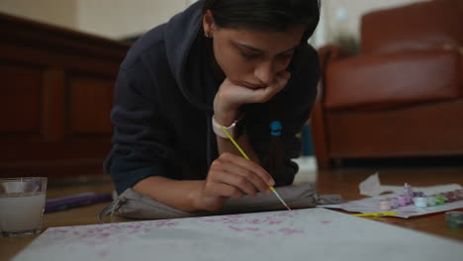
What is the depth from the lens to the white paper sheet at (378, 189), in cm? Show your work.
Edges: (358, 188), (462, 186)
Physical size across the view ≈ 28.9 cm
Apparent size = √((462 − 358)² + (188 − 186)²) = 104 px
Focal length ≈ 420 px
Distance from the camera = focal length × physical size ÷ apparent size = 420 × 28.9 ÷ 104 = 116.7 cm
